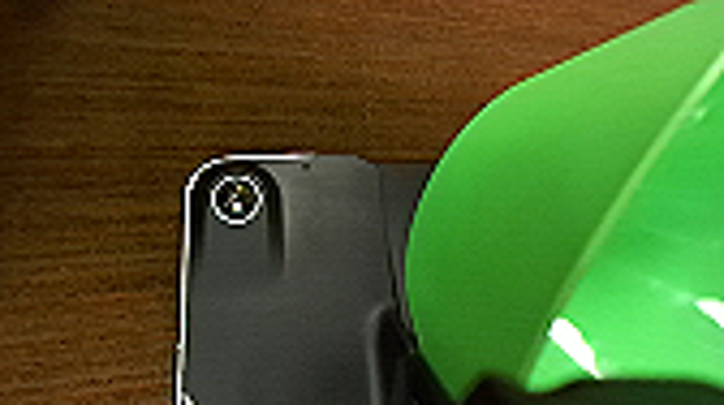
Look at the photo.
**Estimate the distance from the camera to pixel (x=708, y=269).**
15.6 cm

**What is the distance between the camera and pixel (x=355, y=359)?**
42.5 cm

**what is distance of pixel (x=458, y=243) to the camera**
10.8 cm

**Has pixel (x=351, y=325) got more than 32 cm of space between it and the camera? Reply YES or NO.**
YES

**Which of pixel (x=321, y=75) and pixel (x=390, y=381) is at the front, depth-wise?**
pixel (x=390, y=381)

**Distance of pixel (x=269, y=260) from the lens?**
43.7 cm

**How far is pixel (x=321, y=75) from pixel (x=390, y=381)?**
49.4 cm

